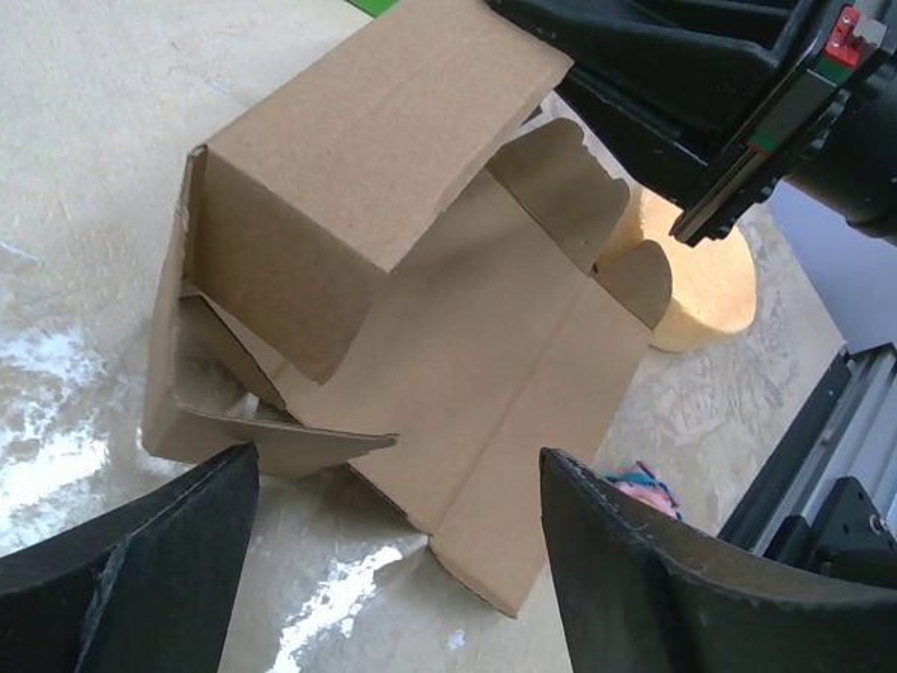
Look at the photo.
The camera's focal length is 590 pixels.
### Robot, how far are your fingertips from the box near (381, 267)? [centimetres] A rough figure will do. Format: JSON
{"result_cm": 5}

